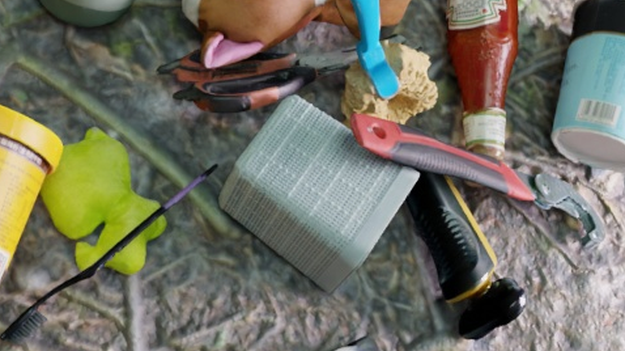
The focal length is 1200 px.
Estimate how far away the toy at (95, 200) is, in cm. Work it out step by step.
Opposite edges: (64, 145), (138, 271)
Actual size across the line of sight ≈ 10.3 cm
Apparent size = √((138 - 64)² + (271 - 145)²) = 146 px
Depth = focal length · actual size / apparent size = 1200 · 10.3 / 146 = 84.7 cm
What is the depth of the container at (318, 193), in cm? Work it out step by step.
Opposite edges: (246, 147), (380, 238)
Actual size across the line of sight ≈ 11.7 cm
Apparent size = √((380 - 246)² + (238 - 147)²) = 162 px
Depth = focal length · actual size / apparent size = 1200 · 11.7 / 162 = 86.7 cm
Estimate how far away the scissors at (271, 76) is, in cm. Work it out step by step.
Opposite edges: (158, 68), (358, 61)
Actual size across the line of sight ≈ 15.4 cm
Apparent size = √((358 - 158)² + (68 - 61)²) = 200 px
Depth = focal length · actual size / apparent size = 1200 · 15.4 / 200 = 92.4 cm
